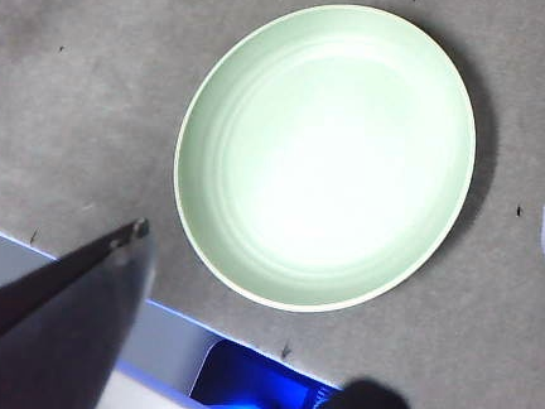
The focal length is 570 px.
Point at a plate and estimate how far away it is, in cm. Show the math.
Position in the image: (323, 164)
Edge pixels: (212, 271), (437, 45)
Size in the image = sqrt((437 - 212)^2 + (271 - 45)^2) = 319 px
Actual size ≈ 19.6 cm
Distance = focal length * actual size / size in the image = 570 * 19.6 / 319 = 35.0 cm
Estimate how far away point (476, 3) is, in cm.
38.4
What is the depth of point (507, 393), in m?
0.303
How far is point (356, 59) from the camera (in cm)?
38.9
